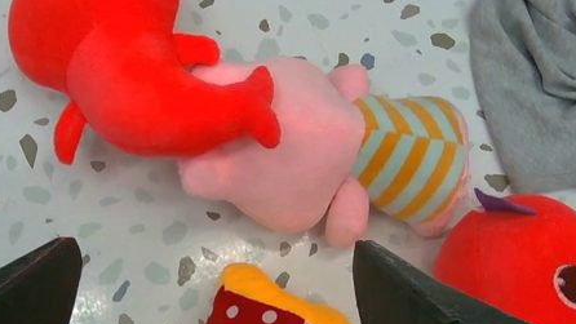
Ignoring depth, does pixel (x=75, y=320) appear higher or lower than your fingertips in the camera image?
Pixel (x=75, y=320) is lower in the camera image.
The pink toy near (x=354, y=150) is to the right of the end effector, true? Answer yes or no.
Yes
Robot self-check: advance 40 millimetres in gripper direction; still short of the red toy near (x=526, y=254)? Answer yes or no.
Yes
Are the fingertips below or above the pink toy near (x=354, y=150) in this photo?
The fingertips appear below the pink toy near (x=354, y=150) in the photo.
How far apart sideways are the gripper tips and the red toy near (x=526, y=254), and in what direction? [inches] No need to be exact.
My estimate is 7 inches to the right.
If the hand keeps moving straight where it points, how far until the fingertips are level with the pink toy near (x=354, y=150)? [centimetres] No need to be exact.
13 centimetres or so.
